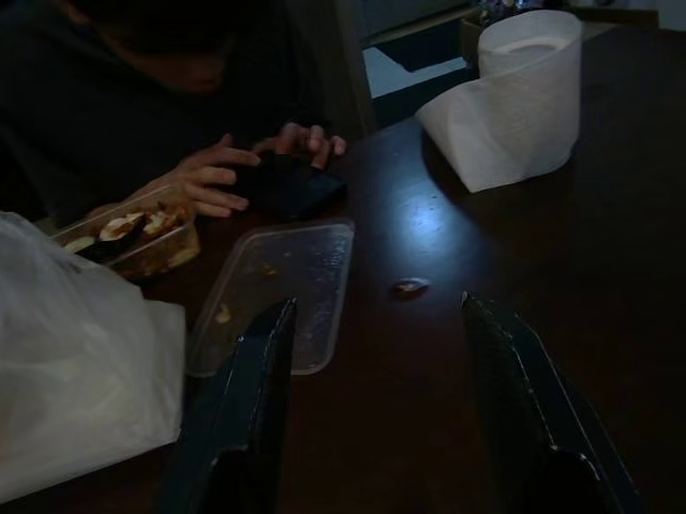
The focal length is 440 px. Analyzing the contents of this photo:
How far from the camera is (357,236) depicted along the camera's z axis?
386 mm

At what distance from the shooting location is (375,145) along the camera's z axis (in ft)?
1.674

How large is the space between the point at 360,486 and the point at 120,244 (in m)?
0.306

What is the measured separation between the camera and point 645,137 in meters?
0.386

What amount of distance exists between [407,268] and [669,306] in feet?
0.542

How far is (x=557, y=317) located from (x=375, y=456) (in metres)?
0.139

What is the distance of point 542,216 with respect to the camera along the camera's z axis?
0.347 metres

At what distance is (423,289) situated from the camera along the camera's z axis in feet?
1.035

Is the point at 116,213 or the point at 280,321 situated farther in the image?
the point at 116,213

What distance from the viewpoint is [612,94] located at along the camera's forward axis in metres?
0.456

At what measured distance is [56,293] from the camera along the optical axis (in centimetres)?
26.9

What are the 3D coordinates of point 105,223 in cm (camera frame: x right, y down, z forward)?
(-24.6, -3.2, 44.7)

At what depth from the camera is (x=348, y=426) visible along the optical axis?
0.248 m

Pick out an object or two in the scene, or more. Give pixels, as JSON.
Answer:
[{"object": "clear plastic lid", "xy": [272, 293]}]

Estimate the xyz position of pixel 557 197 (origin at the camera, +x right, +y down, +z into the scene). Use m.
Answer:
(0.174, -0.047, 0.360)

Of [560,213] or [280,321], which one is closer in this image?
[280,321]

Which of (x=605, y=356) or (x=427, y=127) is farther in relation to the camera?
(x=427, y=127)

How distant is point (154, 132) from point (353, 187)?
0.924ft
